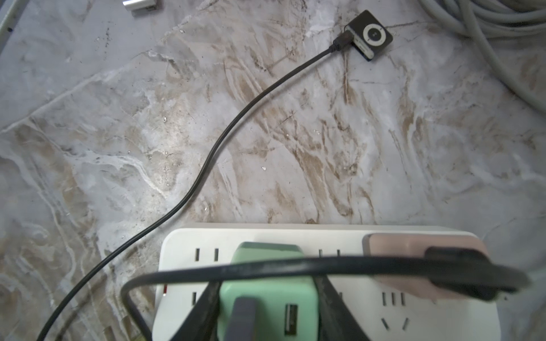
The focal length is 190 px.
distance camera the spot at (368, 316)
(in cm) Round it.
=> 12 cm
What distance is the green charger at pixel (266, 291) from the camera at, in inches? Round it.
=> 3 in
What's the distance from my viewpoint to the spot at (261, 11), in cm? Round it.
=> 20 cm
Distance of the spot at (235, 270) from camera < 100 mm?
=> yes
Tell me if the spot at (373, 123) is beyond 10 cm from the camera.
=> yes
